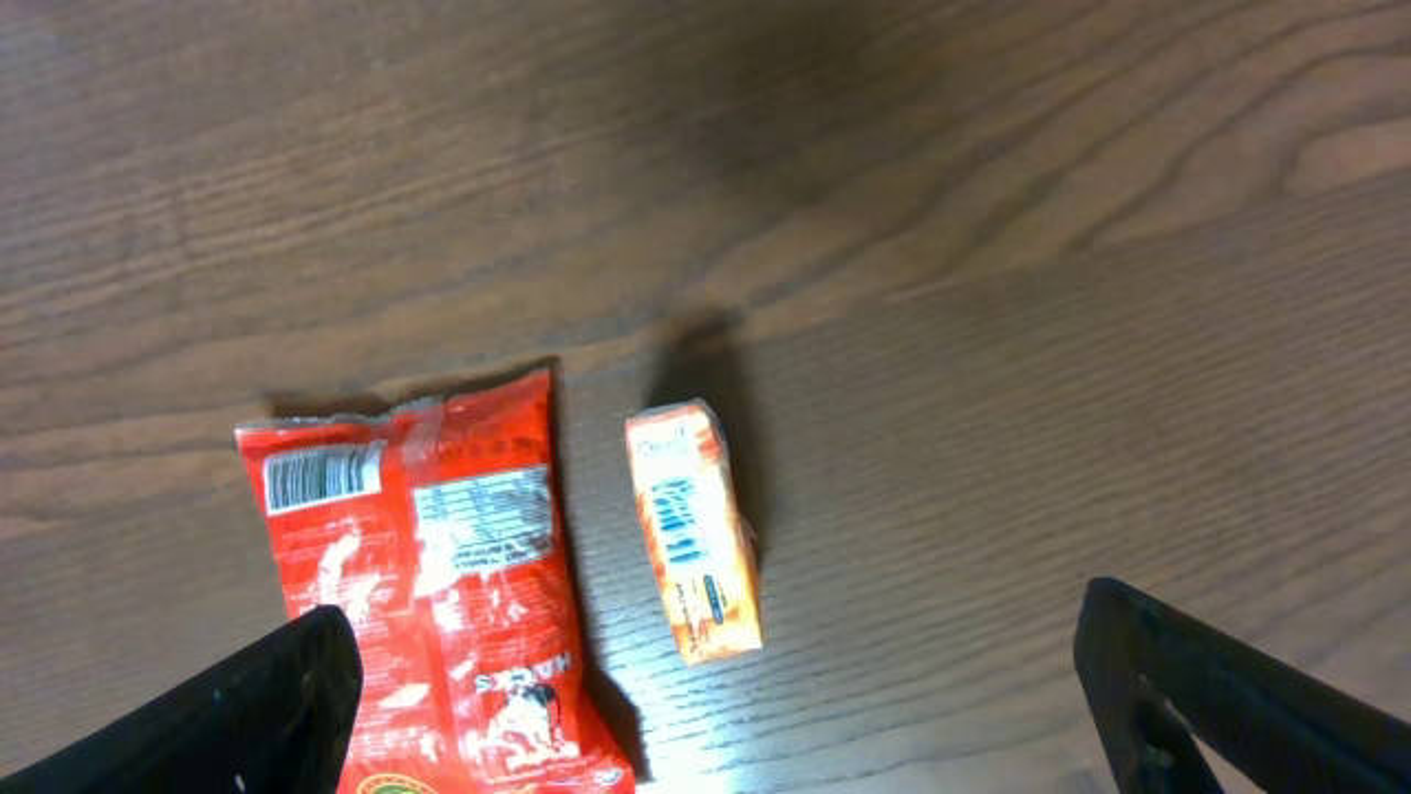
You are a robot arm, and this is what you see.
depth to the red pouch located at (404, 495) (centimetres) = 23.2
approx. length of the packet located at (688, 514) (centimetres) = 7.6
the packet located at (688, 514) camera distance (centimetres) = 20.8
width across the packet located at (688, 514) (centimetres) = 2.8
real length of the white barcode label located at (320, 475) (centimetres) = 4.0
